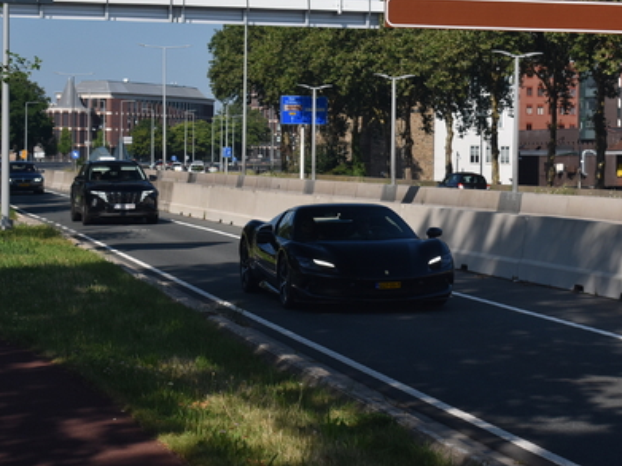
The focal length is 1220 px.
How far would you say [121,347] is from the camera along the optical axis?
10109mm

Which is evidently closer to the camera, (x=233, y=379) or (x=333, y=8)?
(x=233, y=379)

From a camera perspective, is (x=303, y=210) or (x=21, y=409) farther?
(x=303, y=210)

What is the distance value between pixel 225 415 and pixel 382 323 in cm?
571

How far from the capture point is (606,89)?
6046 cm

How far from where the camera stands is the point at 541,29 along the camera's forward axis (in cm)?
3312

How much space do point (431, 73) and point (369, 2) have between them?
17754mm

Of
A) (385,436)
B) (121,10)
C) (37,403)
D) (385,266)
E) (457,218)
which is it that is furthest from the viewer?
(121,10)

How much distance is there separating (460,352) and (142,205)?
23234mm

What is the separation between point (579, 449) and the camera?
7.02m

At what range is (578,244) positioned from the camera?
1620 centimetres

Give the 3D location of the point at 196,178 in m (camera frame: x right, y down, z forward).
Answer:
(-6.43, -3.05, 68.95)

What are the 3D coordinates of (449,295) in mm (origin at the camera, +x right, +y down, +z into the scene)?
(1582, 709, 13913)

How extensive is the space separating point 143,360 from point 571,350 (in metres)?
3.87

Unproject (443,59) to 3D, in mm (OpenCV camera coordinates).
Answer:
(7159, -9408, 65736)

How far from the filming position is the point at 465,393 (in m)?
8.79

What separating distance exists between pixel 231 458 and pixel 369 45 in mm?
72056

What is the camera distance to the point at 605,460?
6751 millimetres

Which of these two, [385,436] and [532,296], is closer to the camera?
[385,436]

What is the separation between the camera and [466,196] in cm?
4358

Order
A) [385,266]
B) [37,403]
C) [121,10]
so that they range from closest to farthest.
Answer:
[37,403] < [385,266] < [121,10]

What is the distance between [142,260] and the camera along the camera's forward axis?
21.3 m

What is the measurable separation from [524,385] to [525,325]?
3539 mm
